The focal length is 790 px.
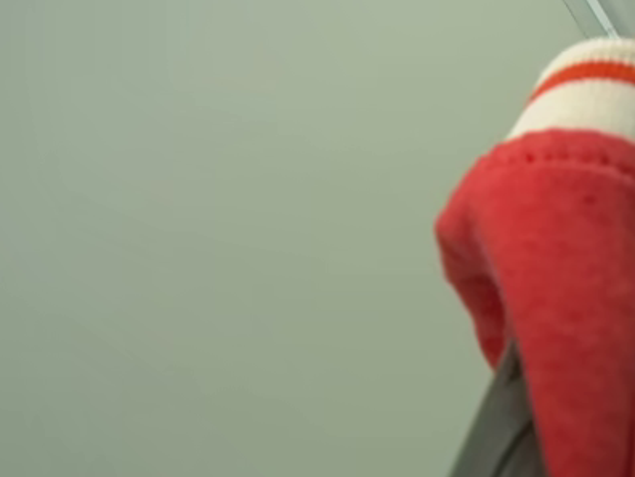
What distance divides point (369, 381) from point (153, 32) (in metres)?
0.298

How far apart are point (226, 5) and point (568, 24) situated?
30.9 centimetres

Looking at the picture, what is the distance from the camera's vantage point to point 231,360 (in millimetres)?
567

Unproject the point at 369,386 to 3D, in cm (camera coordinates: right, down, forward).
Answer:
(3.8, 10.5, 57.9)

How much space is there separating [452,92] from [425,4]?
0.283ft

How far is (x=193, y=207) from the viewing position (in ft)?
1.950

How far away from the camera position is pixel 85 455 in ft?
1.751

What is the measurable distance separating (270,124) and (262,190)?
0.053 meters

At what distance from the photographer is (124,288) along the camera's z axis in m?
0.569

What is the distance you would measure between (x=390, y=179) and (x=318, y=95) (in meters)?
0.086

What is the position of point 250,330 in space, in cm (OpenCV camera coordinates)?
(-4.1, 6.2, 57.6)

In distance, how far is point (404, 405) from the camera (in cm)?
57.9

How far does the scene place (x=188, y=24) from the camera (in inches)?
25.06

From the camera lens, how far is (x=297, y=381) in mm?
571

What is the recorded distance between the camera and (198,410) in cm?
55.4

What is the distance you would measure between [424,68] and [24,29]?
28.5 centimetres

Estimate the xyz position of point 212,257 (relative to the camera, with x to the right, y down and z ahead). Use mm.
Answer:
(-67, 13, 586)

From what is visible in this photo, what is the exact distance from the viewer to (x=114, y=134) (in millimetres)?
600
